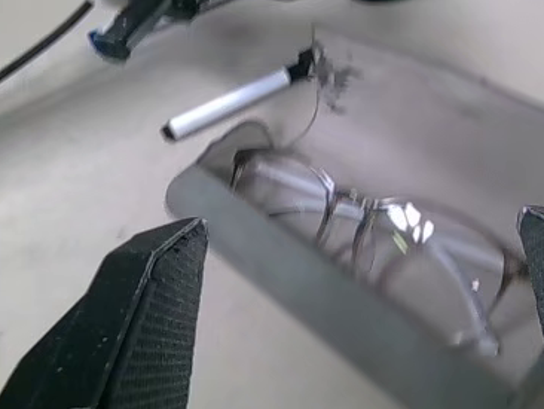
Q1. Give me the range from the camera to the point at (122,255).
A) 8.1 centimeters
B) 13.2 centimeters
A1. A

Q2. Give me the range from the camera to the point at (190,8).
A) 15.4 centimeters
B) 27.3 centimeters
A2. B

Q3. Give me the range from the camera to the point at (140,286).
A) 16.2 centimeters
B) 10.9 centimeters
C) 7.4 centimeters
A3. C

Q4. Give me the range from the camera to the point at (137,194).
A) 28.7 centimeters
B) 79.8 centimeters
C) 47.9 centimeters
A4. A

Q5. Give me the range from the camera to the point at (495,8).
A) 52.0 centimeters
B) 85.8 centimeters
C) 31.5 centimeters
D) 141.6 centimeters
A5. C

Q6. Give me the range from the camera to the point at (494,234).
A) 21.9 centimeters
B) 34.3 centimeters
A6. A

